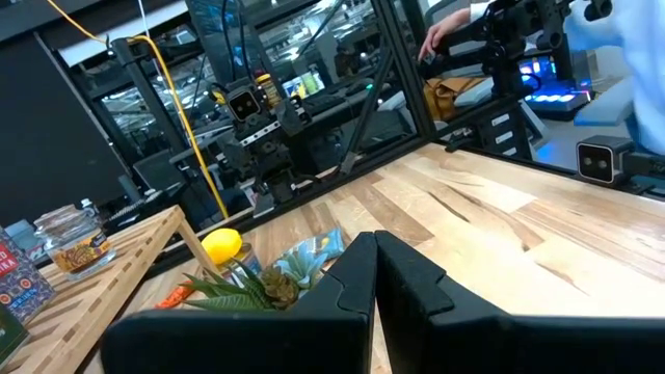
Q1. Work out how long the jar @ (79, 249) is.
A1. It measures roughly 0.06 m.

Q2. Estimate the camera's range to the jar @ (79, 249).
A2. I'd estimate 0.29 m.

